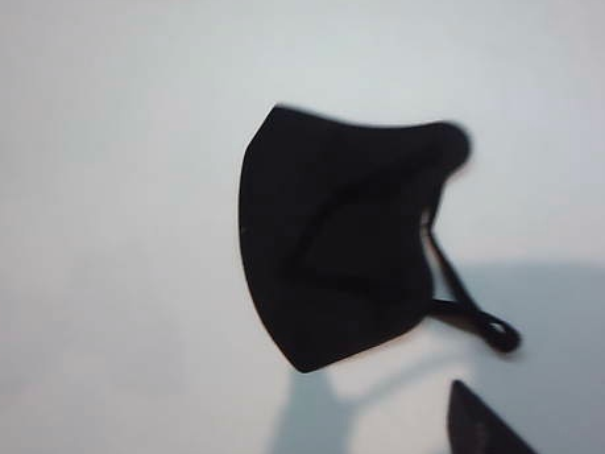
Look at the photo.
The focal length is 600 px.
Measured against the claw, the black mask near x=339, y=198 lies right.
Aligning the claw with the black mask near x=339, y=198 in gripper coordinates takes 42 mm right and 80 mm down.
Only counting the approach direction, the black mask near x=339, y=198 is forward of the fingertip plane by 169 mm.
